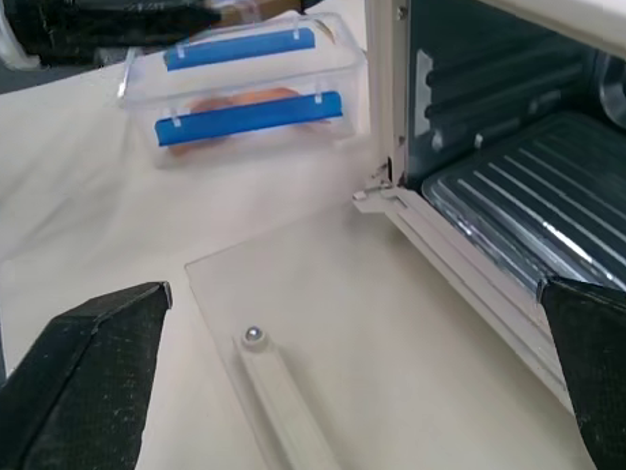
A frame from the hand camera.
[request] Looking at this photo, what's the depth of pixel x=325, y=179?
[reply] 43.3 centimeters
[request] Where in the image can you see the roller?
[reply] roller not found
[request] Locate a food container and estimate the distance from the camera (centimetres).
[reply] x=249, y=97, 43.4 centimeters
[request] How far away from the viewer does pixel x=61, y=241 sit?
[reply] 40.9 centimeters
